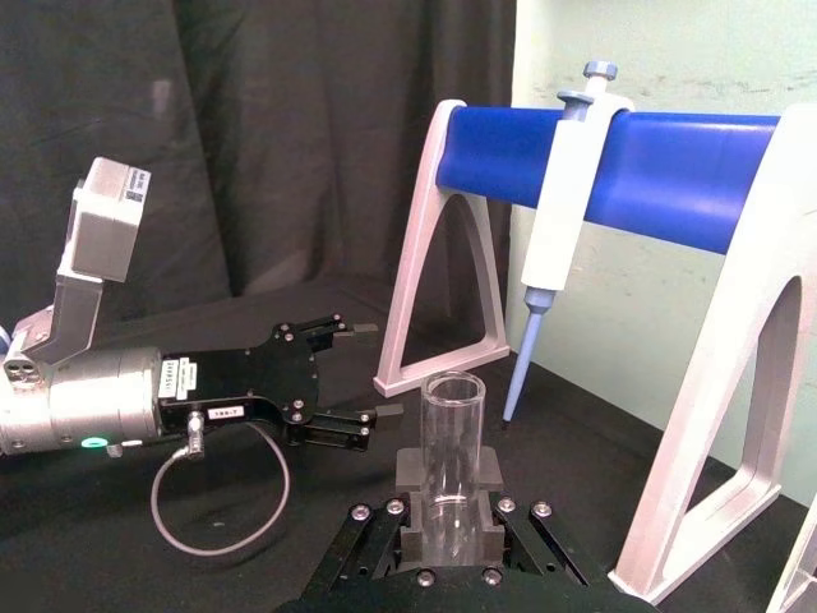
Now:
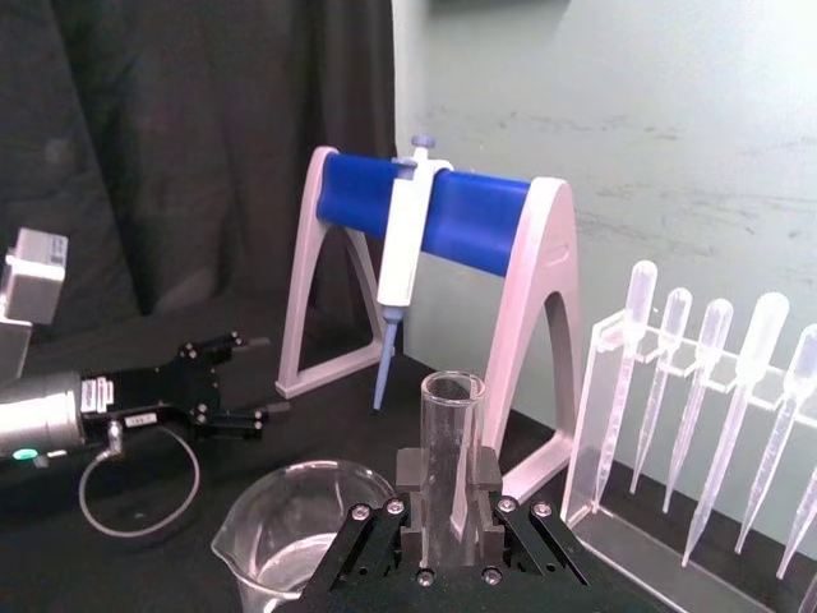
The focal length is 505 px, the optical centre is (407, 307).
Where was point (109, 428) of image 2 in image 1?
[189, 420]
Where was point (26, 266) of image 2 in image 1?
[94, 202]
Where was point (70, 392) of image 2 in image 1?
[148, 372]
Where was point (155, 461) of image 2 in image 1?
[238, 459]
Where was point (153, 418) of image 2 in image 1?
[240, 411]
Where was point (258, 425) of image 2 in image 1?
[365, 431]
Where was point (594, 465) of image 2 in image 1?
out of view
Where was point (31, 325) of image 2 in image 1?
[101, 282]
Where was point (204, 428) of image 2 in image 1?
[299, 429]
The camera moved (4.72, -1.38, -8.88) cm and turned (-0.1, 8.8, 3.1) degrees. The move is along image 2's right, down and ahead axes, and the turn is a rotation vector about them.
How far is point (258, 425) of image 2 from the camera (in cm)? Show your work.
Same point in image 1: (365, 431)
Lens distortion: small
Corrected for the turn = (365, 431) rotated by (0.1, -8.8, -3.1) degrees = (292, 437)
Parallax in x = 292 - 258 = 34 px
Pixels from centre = 292 - 407 = -115 px
Depth = (focal length * move right - pixels from centre * move ahead) / parallax = (505 * 4.72 - (-115) * (-8.88)) / 34 = (2383.6 - 1021.2) / 34 = 1362.4 / 34 = 40.1 cm
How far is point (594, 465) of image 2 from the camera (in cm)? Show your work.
Same point in image 1: out of view, so can't triangulate
Estimated depth ≈ 37.9 cm
